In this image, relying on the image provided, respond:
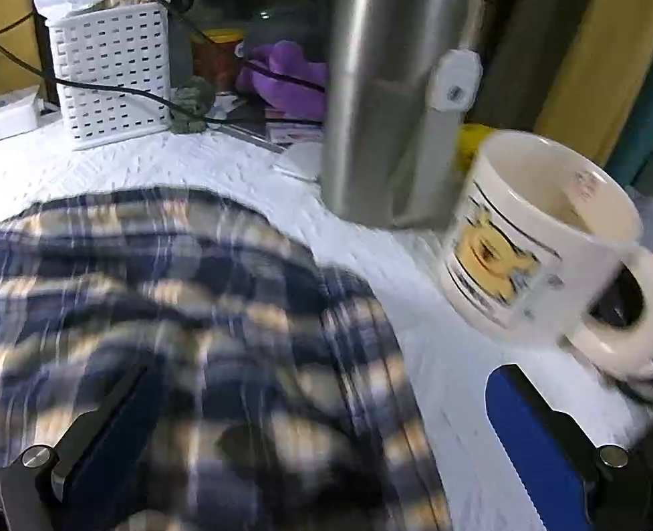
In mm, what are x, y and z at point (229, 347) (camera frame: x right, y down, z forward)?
(-33, 28, 137)

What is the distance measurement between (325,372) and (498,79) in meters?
0.516

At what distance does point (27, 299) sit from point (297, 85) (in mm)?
232

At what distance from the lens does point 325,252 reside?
0.238m

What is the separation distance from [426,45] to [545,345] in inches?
6.54

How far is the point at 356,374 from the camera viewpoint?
5.28 inches

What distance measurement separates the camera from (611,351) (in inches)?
6.99

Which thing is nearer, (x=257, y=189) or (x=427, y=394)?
(x=427, y=394)

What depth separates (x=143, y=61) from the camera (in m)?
0.266

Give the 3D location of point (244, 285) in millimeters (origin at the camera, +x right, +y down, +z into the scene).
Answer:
(-31, 7, 152)

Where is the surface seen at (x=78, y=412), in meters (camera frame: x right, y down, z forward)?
(-0.083, 0.050, 0.114)

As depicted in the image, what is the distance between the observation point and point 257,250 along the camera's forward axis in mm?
154

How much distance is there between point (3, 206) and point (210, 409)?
24.1cm

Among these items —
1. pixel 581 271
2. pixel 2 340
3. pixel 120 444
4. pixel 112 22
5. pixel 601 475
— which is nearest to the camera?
pixel 601 475

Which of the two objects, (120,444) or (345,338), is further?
(345,338)

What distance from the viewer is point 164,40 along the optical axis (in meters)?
0.264

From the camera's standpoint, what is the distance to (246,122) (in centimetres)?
32.5

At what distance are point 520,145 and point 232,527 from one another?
22.4cm

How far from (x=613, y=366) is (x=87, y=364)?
0.808 ft

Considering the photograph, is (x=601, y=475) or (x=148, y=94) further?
(x=148, y=94)

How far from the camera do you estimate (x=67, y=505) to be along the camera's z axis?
0.187 feet

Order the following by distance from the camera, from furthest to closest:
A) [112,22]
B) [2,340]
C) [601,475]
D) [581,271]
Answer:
1. [112,22]
2. [581,271]
3. [2,340]
4. [601,475]

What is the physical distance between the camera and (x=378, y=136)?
0.687 ft
